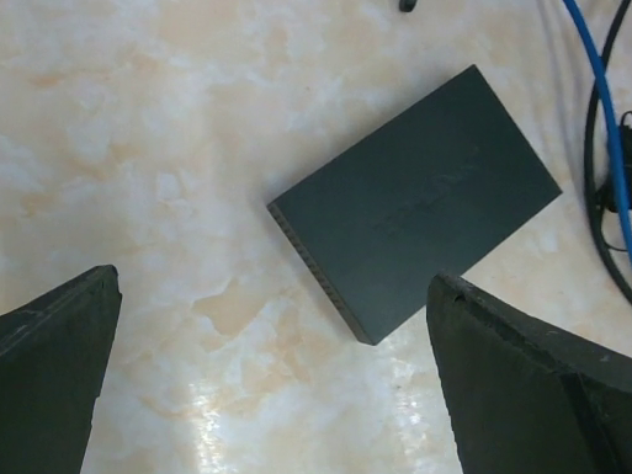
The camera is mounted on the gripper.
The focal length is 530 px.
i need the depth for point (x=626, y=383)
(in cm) Depth: 7.7 cm.
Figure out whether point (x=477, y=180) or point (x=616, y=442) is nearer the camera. The closer one is point (x=616, y=442).
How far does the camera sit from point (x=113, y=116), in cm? Around 29.8 cm.
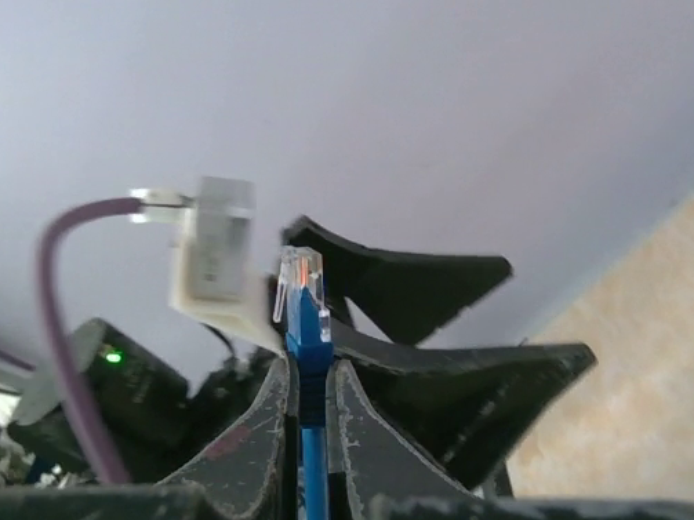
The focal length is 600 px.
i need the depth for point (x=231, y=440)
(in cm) Depth: 9.1 cm.
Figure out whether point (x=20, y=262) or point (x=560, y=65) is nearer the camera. The closer one is point (x=560, y=65).
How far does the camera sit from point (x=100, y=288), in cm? Around 62.9 cm.
